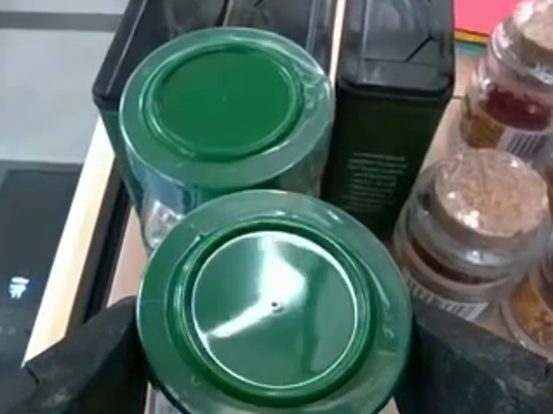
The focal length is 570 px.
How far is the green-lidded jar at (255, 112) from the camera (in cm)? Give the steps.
True span ≈ 4.8 cm
Opposite edges: (127, 154), (331, 88)
Span in the image = √((331 - 127)² + (154 - 88)²) = 214 px
Distance from the camera = focal length · true span / span in the image = 570 · 4.8 / 214 = 12.8 cm
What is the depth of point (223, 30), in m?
0.136
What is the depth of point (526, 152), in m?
0.205
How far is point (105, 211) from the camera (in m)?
0.257
